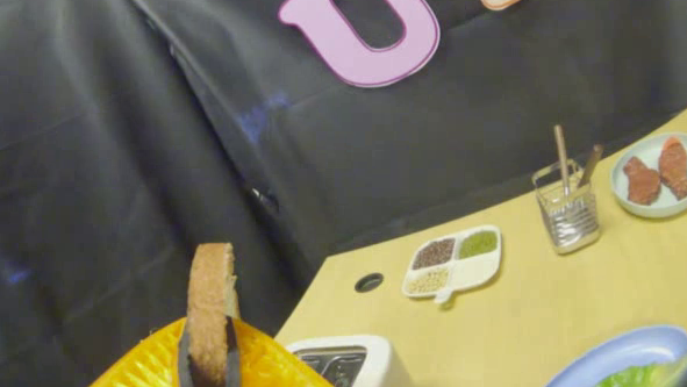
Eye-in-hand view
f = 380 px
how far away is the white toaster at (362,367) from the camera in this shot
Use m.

0.255

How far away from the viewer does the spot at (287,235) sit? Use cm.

101.2

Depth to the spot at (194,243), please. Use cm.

80.0

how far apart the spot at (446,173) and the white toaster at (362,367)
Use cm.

68.2

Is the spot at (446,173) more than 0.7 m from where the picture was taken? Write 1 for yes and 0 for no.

1

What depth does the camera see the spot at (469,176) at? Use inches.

33.7

